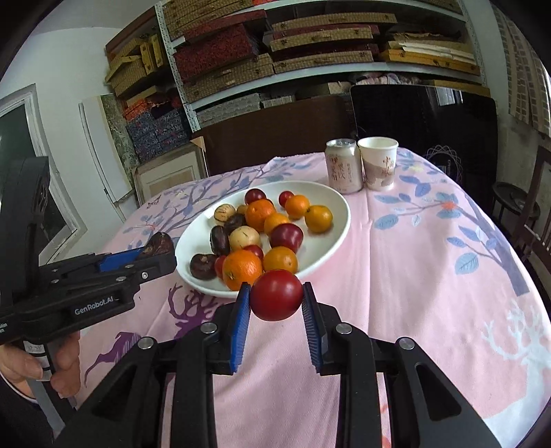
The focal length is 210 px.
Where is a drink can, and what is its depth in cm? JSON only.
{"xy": [343, 158], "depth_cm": 32.4}
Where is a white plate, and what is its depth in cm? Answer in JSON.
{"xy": [316, 247], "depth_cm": 26.3}
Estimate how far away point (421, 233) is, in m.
0.23
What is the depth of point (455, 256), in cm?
17.9
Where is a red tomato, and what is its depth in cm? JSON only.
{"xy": [276, 293], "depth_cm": 10.8}
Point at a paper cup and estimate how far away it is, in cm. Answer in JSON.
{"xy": [377, 151], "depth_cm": 29.3}
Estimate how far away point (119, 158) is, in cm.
117.1
